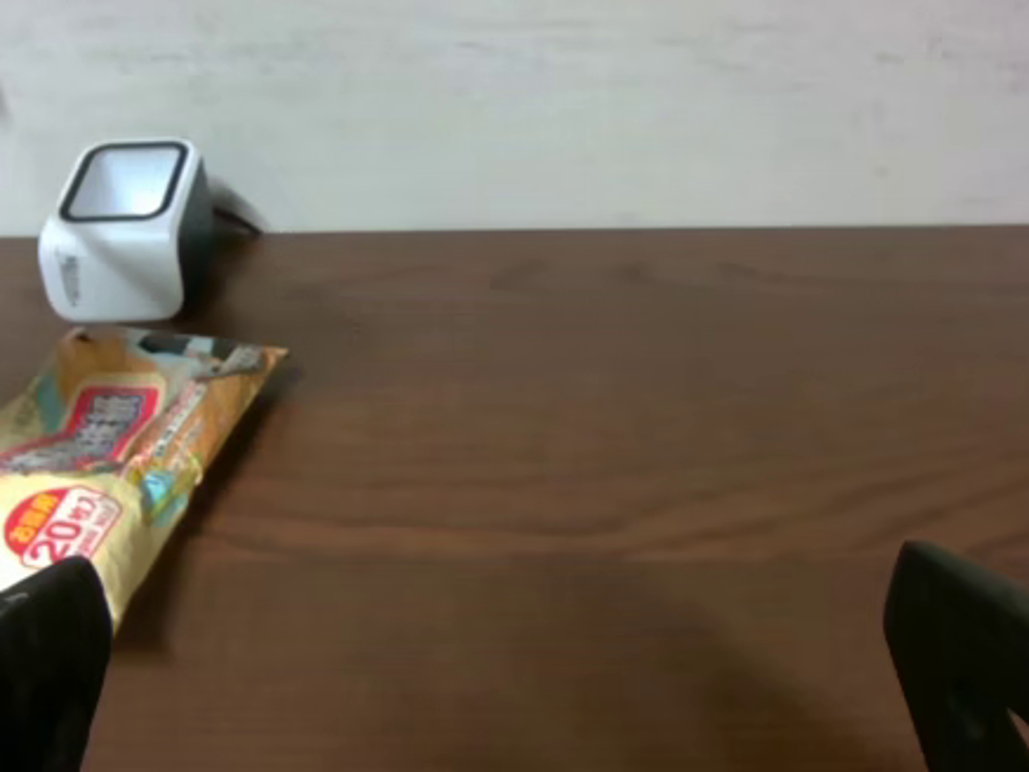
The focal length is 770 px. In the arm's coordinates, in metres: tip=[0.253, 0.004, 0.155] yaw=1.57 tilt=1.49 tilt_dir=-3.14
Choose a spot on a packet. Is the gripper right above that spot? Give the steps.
Packet: pixel (69, 478)
Spot straight below the gripper: below the image
Error right in the image ≈ -0.170 m
Error up in the image ≈ 0.171 m
Image right, in the arm's axes = (cos(yaw), sin(yaw)) = (cos(1.57), sin(1.57)) = (0.001, 1.000)
Image up, in the arm's axes = (-sin(yaw), cos(yaw)) = (-1.000, 0.001)
Move = error right * image right + error up * image up = -0.170 * (0.001, 1.000) + 0.171 * (-1.000, 0.001) = (-0.171, -0.170) m
Target = tip + move = (0.253, 0.004) + (-0.171, -0.170) = (0.082, -0.166) m
Distance to move = sqrt((-0.171)^2 + (-0.170)^2) = 0.241 m
Lined up (within 0.02 m)? 0.241 >= 0.02, so no
